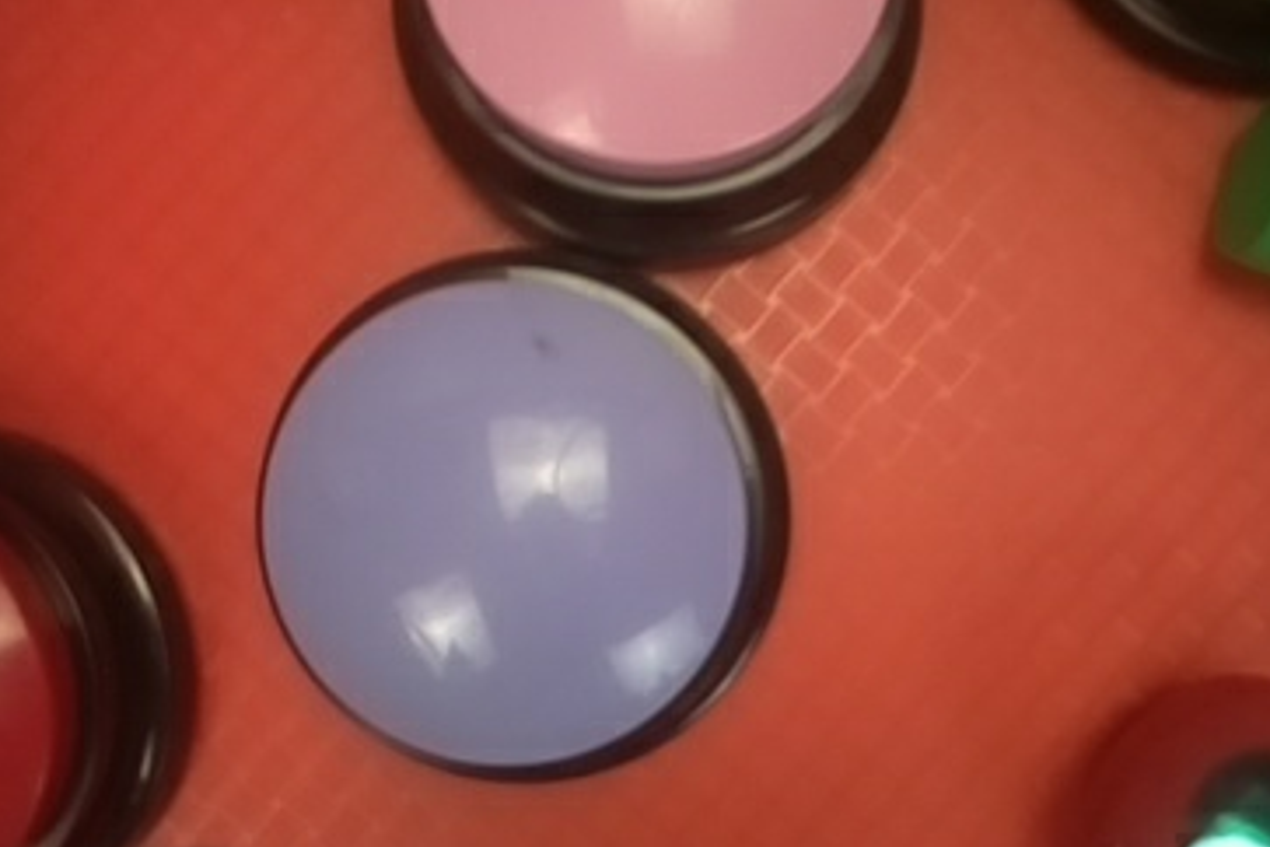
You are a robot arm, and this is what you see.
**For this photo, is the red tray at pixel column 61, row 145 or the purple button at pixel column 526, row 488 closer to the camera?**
The purple button

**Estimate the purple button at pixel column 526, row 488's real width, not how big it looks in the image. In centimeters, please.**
7.7 cm

